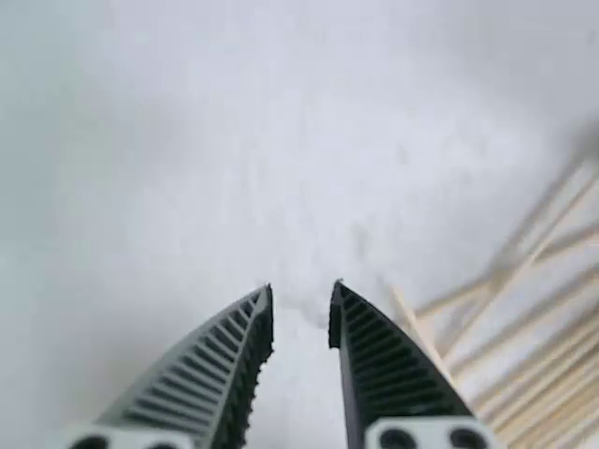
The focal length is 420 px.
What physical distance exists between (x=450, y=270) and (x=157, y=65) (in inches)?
8.73

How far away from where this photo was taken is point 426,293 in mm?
255

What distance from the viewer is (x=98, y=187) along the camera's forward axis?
10.82 inches

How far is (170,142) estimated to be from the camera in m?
0.268

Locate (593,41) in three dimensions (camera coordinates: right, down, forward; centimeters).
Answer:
(16.6, -10.5, 23.8)

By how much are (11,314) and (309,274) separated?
8.11 inches

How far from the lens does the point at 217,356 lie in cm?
9.8

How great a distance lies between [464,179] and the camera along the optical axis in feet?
0.815

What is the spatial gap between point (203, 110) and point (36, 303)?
172mm

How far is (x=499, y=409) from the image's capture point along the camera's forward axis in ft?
0.845

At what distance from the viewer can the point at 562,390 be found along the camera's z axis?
0.818ft

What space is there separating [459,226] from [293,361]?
132mm

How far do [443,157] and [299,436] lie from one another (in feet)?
0.646

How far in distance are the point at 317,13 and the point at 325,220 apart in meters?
0.126

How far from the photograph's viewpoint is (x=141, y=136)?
0.271 meters

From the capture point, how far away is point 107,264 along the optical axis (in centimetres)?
27.7

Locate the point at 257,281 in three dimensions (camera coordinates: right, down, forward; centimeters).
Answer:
(-2.7, 3.5, 26.5)

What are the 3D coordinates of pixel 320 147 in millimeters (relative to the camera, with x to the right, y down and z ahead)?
(12, -48, 257)
